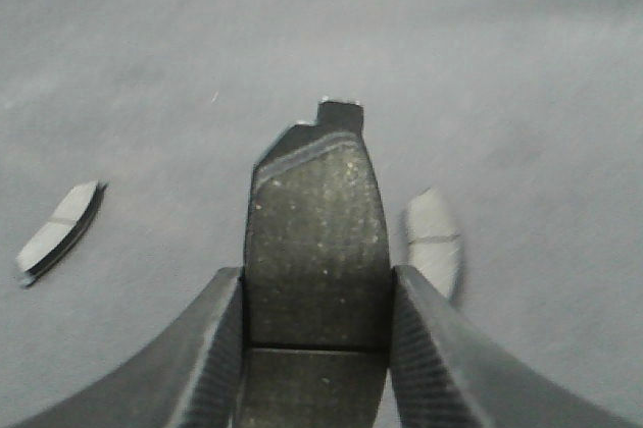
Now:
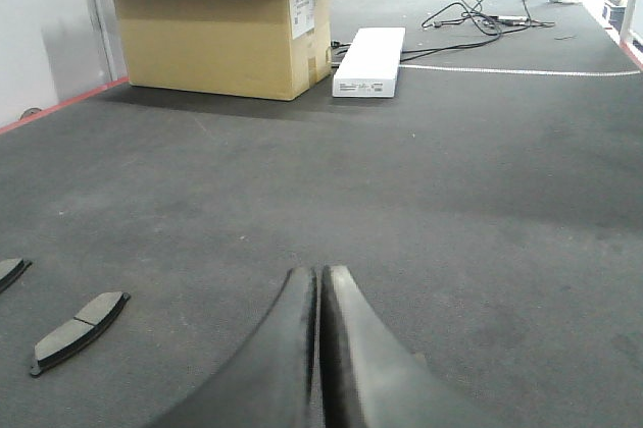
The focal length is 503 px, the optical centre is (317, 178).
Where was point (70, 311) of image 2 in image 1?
[47, 211]
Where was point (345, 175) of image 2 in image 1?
[318, 2]
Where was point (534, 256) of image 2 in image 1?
[544, 58]
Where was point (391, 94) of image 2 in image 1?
out of view
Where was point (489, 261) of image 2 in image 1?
[494, 73]
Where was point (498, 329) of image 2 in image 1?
[512, 148]
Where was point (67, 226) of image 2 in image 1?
[19, 118]
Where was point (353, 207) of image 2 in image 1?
[333, 39]
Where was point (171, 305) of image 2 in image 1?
[154, 185]
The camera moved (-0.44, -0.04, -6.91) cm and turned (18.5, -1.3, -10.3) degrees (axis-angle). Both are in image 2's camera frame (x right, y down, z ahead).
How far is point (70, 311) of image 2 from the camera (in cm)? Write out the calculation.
Same point in image 1: (47, 211)
Lens distortion: small
Corrected for the turn = (47, 211) rotated by (-18.5, 1.3, 10.3) degrees = (29, 329)
Parallax in x = 29 − 70 = -41 px
Pixels from centre = 29 − 317 = -288 px
Depth = (focal length × move right − pixels from centre × move ahead) ÷ parallax = (503 × (-0.44) − (-288) × (-6.91)) ÷ (-41) = (-221.32 − 1990.08) ÷ (-41) = -2211.4 ÷ (-41) = 53.9 cm
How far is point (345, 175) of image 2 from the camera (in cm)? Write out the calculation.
Same point in image 1: (318, 2)
Lens distortion: small
Corrected for the turn = (318, 2) rotated by (-18.5, 1.3, 10.3) degrees = (345, 174)
Parallax in y = 174 − 175 = -1 px, too small to triangulate
Depth by eye ≈ 79.3 cm
